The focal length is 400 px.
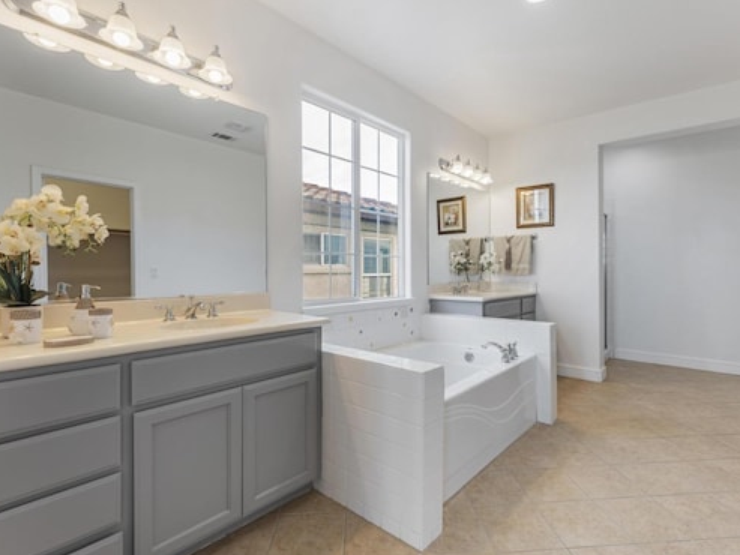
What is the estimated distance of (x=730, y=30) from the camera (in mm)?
2455

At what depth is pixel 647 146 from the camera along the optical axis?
14.8ft

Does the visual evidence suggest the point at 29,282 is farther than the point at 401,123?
No

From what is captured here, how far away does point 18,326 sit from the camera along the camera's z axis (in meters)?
1.41

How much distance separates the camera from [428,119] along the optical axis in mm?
3701

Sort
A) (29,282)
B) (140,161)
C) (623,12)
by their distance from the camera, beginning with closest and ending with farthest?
1. (29,282)
2. (140,161)
3. (623,12)

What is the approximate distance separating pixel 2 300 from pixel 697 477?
10.7 feet

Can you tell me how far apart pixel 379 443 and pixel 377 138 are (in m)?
2.46

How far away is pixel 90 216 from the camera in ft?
5.63

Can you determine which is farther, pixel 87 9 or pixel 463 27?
pixel 463 27

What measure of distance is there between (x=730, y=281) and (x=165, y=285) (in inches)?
208

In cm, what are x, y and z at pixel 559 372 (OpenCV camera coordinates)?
(200, 100, 414)

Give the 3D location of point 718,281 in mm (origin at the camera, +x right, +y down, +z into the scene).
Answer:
(3782, 34, 4150)

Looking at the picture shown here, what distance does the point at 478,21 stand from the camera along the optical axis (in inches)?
95.9

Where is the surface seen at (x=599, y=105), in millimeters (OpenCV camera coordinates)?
(2186, -1635, 3650)

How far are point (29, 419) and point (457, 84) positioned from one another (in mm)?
3402

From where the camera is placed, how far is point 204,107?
2149 millimetres

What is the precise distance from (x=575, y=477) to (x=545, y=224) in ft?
8.96

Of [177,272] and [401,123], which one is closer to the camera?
[177,272]

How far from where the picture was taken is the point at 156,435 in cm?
145

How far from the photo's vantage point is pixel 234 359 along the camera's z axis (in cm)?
164

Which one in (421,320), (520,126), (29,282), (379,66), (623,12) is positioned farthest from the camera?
(520,126)

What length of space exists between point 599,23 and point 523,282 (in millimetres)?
2560
